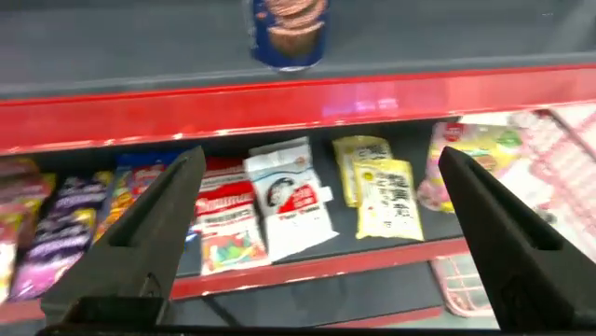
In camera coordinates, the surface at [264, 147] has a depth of 72 centimeters.
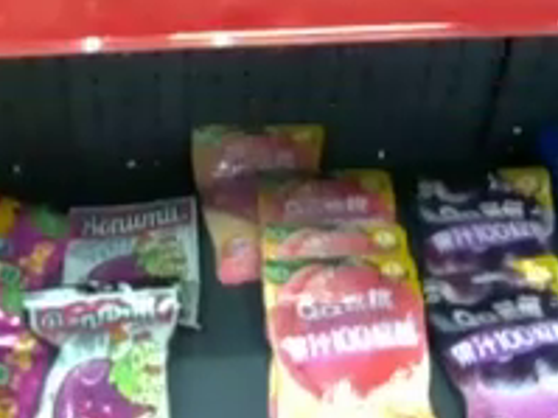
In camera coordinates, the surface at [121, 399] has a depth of 63 centimeters.
